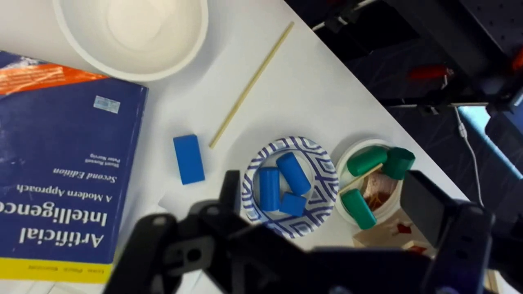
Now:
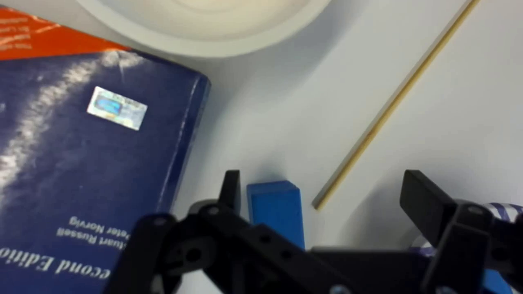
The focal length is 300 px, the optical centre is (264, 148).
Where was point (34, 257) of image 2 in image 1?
[76, 172]
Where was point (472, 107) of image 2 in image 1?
[287, 90]
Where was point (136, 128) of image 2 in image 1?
[116, 112]
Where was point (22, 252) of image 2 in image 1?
[70, 170]
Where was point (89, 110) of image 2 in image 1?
[94, 105]
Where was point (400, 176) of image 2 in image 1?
[253, 127]
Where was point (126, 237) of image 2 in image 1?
[117, 161]
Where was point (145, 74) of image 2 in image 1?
[118, 88]
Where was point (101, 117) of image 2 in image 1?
[100, 108]
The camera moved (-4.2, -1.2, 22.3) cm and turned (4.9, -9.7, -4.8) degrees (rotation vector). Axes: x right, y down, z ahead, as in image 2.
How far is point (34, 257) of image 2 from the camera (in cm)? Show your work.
Match in image 1: (76, 172)
Lens distortion: small
Without the rotation = (76, 172) rotated by (-4.9, 9.7, 4.8) degrees = (137, 182)
Disparity in x = 137 - 34 = 103 px
Pixels from centre = 137 - 264 = -127 px
Depth = (focal length * move right - pixels from centre * move ahead) / disparity = (300 * (-4.2) - (-127) * 22.3) / 103 = (-1260 - (-2832.1)) / 103 = 1572.1 / 103 = 15.3 cm
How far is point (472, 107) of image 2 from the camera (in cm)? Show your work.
Match in image 1: (287, 90)
Lens distortion: small
Without the rotation = (287, 90) rotated by (-4.9, 9.7, 4.8) degrees = (342, 119)
Disparity in x = 342 - 472 = -130 px
Pixels from centre = 342 - 264 = 78 px
Depth = (focal length * move right - pixels from centre * move ahead) / disparity = (300 * (-4.2) - 78 * 22.3) / (-130) = (-1260 - 1739.4) / (-130) = -2999.4 / (-130) = 23.1 cm
